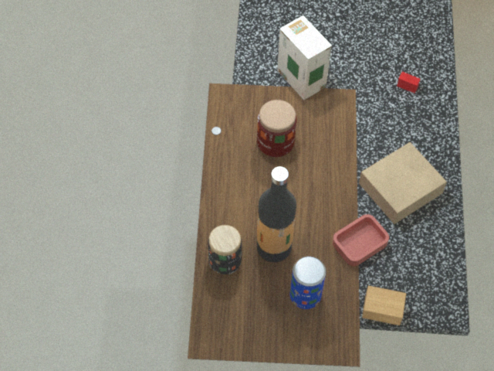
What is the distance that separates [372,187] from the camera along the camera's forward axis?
6.974ft

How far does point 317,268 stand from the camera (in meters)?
1.931

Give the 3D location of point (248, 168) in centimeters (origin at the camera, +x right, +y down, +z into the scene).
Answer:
(0.4, -3.9, 219.2)

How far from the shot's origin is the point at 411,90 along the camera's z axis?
2302 mm

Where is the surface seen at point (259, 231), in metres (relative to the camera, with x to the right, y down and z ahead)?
(0.026, 0.094, 1.994)

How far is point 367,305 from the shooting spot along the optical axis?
6.510ft

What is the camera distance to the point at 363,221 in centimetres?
211.5

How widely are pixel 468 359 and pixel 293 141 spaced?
1.124 m

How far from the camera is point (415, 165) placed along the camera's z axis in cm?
214.4

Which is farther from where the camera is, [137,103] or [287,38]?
[137,103]

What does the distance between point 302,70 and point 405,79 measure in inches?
10.19

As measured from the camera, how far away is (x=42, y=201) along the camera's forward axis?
3.193 m

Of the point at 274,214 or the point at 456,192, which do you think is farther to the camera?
the point at 456,192

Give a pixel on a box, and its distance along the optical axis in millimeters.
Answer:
(402, 182), 2121 millimeters

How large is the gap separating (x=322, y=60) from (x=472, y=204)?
3.977 feet

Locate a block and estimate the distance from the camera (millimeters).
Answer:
(384, 305), 1985 millimeters

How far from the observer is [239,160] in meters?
2.202

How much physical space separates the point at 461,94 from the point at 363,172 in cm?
142.8

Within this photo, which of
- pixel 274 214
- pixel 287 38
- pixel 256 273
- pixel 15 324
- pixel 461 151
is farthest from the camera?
pixel 461 151
